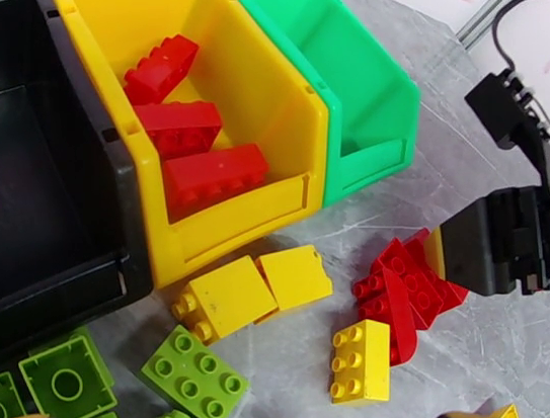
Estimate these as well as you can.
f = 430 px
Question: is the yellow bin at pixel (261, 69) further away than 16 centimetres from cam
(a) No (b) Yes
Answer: b

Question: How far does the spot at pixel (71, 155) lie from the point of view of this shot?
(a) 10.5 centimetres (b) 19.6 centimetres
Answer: b

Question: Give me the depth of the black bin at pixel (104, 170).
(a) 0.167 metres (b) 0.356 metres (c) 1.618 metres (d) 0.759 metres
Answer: a

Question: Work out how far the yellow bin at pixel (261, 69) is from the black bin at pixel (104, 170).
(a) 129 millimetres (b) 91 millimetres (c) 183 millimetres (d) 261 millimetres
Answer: a

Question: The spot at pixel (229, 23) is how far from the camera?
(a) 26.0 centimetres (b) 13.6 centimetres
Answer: a

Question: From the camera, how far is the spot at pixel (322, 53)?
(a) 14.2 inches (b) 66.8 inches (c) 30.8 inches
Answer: a

